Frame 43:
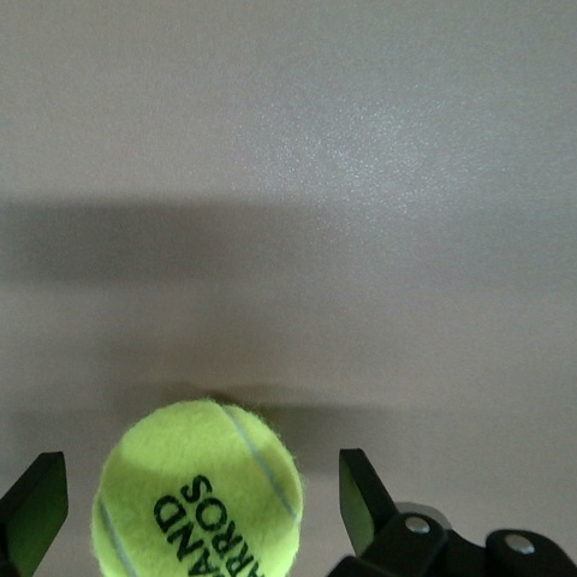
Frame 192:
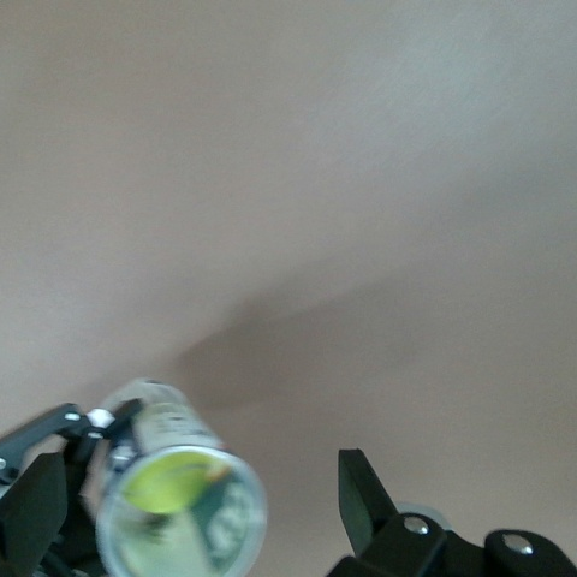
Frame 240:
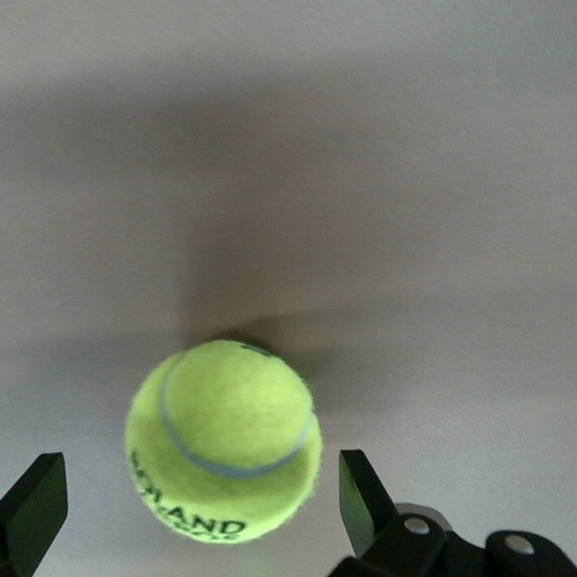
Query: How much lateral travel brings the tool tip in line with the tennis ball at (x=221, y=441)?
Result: right by 0.7 centimetres
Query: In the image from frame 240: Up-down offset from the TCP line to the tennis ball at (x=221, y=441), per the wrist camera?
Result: up by 1.7 centimetres
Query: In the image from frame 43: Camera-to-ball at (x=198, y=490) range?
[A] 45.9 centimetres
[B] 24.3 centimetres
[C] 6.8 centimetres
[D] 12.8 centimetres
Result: [D]
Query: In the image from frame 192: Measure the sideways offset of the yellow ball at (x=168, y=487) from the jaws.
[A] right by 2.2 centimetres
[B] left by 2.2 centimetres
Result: [B]
